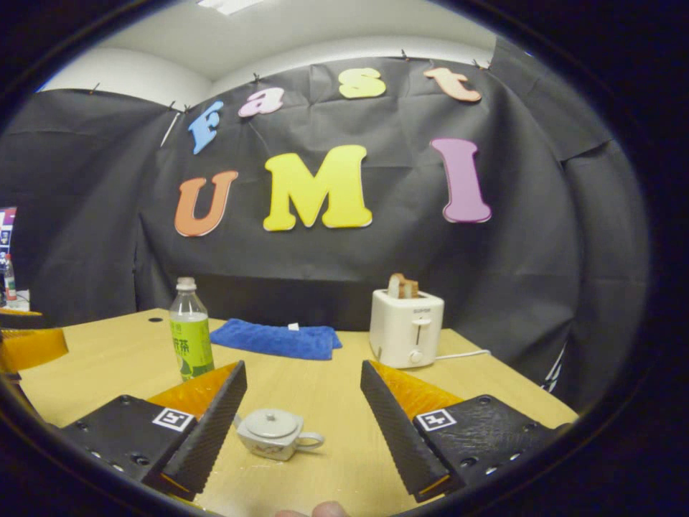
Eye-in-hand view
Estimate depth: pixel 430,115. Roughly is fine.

Roughly 25 in

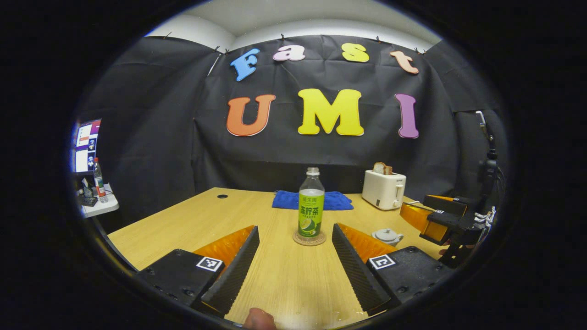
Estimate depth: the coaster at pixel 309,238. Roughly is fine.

Roughly 13 in

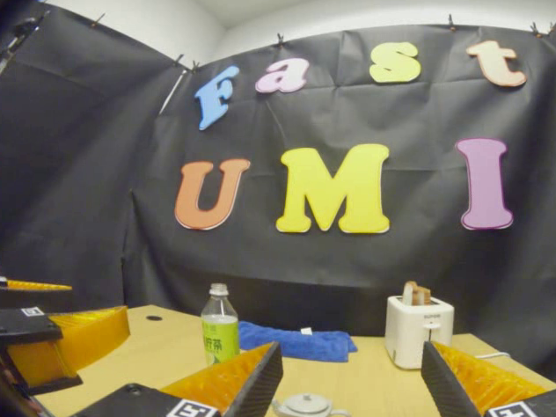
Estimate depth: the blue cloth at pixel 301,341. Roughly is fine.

Roughly 26 in

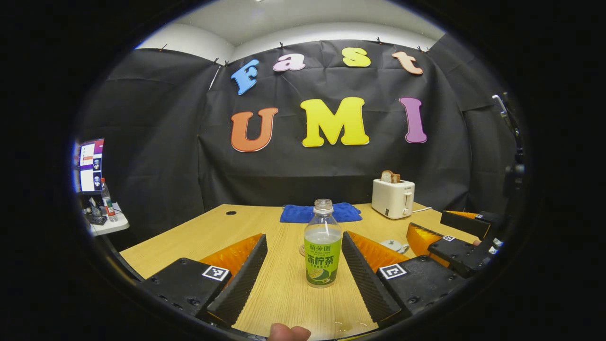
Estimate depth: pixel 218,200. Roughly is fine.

Roughly 32 in

